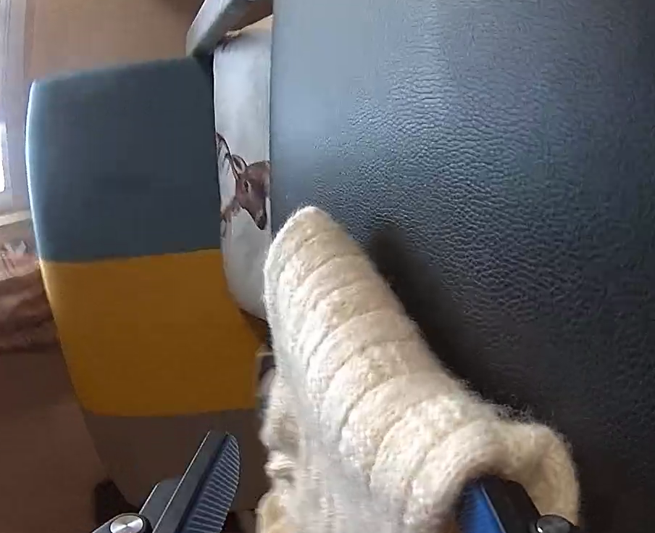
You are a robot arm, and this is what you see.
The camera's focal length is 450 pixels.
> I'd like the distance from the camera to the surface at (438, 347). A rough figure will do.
It's 16 centimetres away.
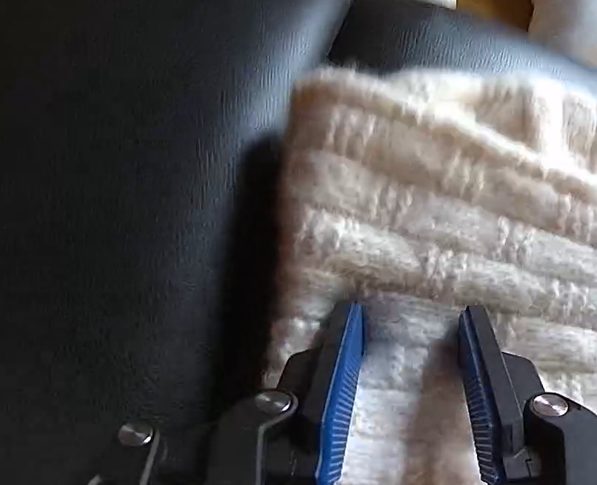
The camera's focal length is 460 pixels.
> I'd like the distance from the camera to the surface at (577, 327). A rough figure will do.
It's 12 centimetres away.
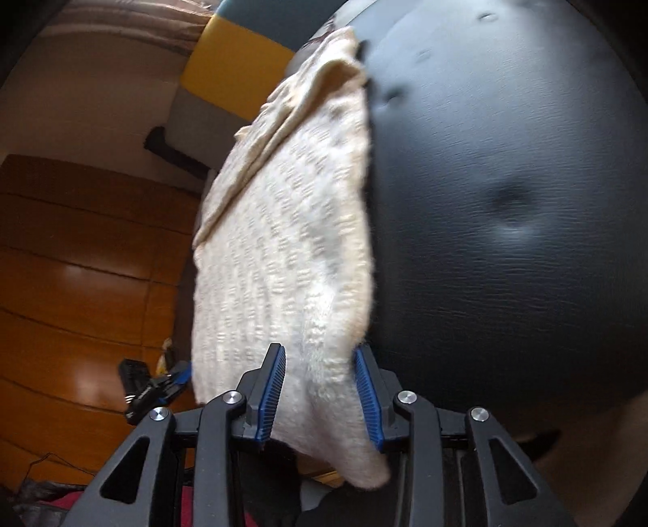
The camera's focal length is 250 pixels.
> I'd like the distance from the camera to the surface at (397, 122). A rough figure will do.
It's 14 centimetres away.
